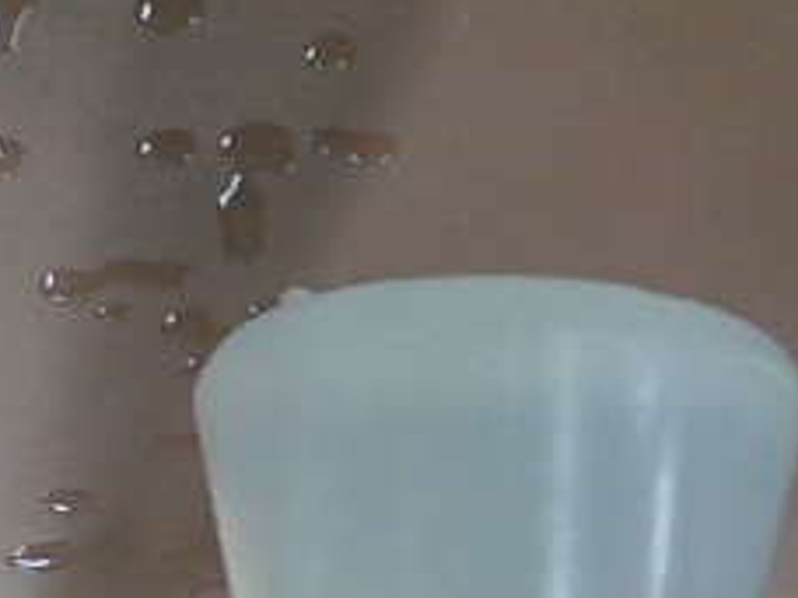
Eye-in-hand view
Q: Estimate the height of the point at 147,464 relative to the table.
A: The point at 147,464 is 0.0 inches above the table.
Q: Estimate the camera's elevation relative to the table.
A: The lens's height over the table is 8.9 inches.
